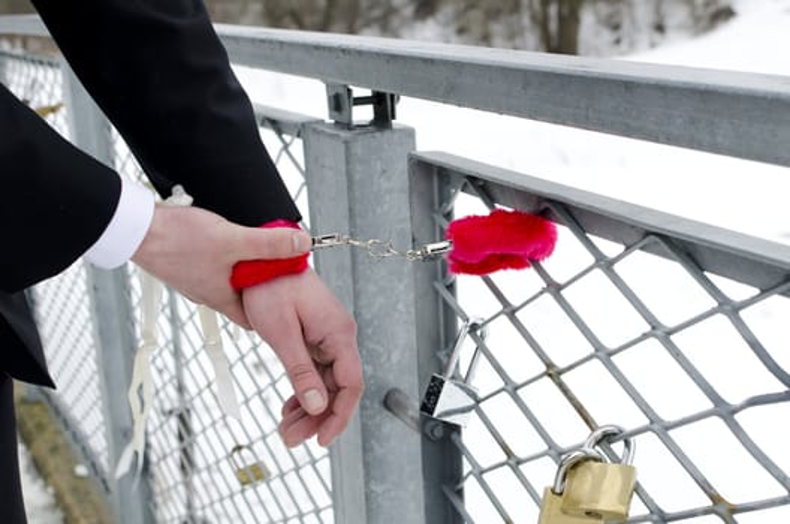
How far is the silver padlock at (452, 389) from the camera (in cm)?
102.9
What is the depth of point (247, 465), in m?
1.721
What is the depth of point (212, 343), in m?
1.092
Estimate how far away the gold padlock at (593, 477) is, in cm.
79.1
